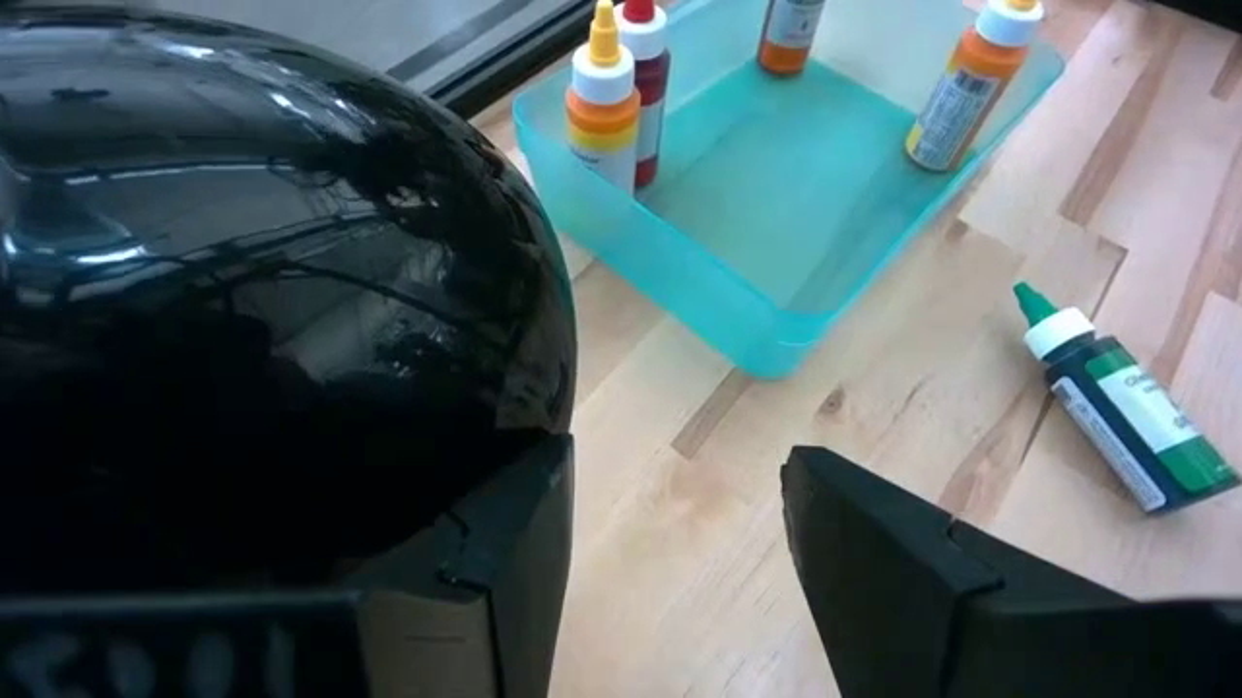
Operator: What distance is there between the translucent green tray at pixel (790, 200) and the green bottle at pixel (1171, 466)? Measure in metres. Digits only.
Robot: 0.217
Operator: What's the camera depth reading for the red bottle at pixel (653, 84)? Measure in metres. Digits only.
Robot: 0.306
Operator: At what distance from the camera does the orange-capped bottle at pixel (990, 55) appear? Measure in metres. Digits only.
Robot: 0.317
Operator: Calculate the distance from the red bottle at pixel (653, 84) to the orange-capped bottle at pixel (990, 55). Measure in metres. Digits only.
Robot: 0.174
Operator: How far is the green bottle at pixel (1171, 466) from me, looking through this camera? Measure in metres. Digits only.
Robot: 0.256
